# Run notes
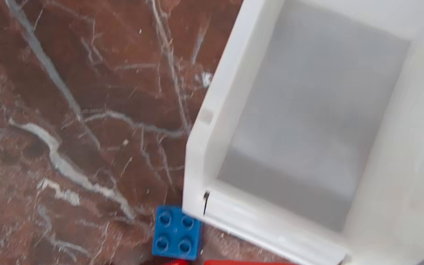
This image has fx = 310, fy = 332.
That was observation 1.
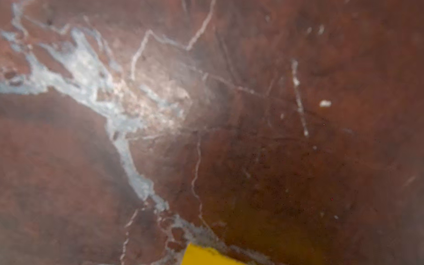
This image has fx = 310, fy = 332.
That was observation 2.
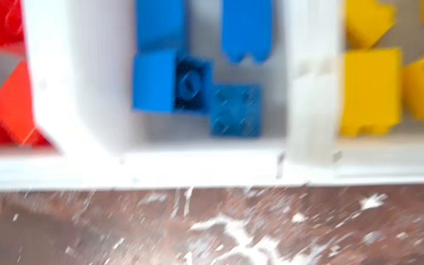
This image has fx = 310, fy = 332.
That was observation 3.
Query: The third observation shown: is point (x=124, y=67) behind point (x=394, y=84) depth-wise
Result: Yes
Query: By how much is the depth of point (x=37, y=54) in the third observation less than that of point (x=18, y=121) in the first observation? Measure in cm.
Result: 11.1 centimetres
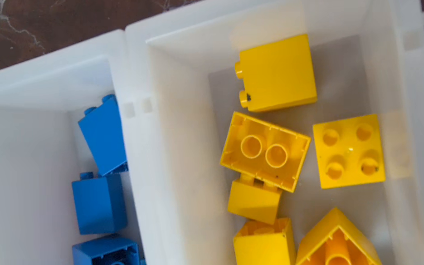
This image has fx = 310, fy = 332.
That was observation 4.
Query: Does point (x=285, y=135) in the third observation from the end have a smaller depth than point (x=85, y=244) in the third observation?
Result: Yes
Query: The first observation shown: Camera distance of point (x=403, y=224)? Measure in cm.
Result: 13.7 centimetres
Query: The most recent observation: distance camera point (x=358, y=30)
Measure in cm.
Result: 17.3 centimetres
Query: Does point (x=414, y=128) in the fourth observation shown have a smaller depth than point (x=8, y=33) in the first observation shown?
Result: Yes
